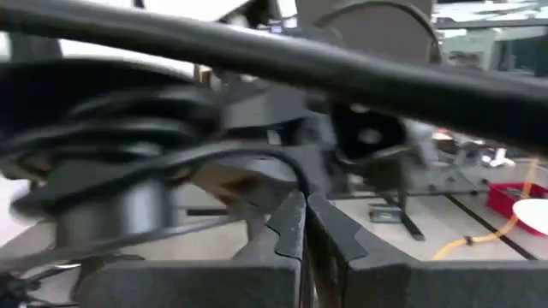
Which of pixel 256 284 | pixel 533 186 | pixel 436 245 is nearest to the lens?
pixel 256 284

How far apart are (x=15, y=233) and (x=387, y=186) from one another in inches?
130.39

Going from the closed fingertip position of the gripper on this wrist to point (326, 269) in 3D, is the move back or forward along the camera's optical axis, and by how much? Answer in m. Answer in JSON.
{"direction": "back", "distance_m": 0.036}

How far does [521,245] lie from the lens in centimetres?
204.9

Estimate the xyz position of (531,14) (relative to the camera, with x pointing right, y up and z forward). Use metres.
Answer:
(2.865, 1.590, 3.122)

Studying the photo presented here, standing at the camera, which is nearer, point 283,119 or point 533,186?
point 283,119

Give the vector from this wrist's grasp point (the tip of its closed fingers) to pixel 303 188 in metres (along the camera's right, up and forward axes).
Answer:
(0.001, 0.002, 0.023)

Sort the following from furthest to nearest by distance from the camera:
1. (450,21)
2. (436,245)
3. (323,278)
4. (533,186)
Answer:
(450,21) → (533,186) → (436,245) → (323,278)

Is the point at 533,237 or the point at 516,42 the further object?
the point at 516,42

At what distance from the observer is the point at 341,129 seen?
160 millimetres

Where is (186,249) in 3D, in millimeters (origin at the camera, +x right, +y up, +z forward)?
(-718, -732, 2118)

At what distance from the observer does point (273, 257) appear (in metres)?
0.058

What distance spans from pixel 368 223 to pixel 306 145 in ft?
8.034

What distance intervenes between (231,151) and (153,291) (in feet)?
0.258

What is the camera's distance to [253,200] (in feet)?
0.476

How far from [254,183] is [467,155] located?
3.354m

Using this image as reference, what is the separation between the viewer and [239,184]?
138 mm

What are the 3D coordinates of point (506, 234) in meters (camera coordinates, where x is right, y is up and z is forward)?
(1.808, -0.642, 2.177)

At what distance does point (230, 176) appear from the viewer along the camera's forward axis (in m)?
0.128

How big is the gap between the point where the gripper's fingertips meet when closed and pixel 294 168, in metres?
0.025

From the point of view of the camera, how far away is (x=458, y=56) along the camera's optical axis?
132.47 inches

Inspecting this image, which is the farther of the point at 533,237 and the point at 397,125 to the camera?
the point at 533,237

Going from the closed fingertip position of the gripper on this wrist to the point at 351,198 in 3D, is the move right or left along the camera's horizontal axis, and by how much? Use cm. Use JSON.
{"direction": "right", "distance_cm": 71.9}

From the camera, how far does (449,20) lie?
321.1cm

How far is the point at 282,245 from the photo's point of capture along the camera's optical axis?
0.063 m

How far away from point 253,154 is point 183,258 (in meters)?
2.166

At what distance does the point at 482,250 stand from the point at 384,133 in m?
2.472
